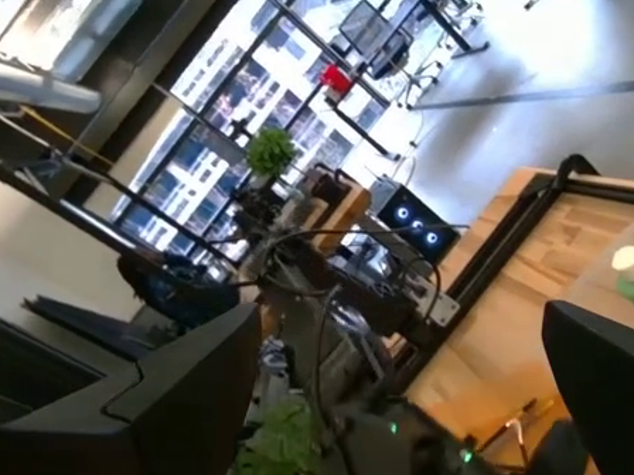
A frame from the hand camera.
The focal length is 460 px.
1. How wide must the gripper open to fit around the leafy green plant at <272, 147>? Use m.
0.20 meters
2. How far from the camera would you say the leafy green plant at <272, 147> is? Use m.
1.84 meters
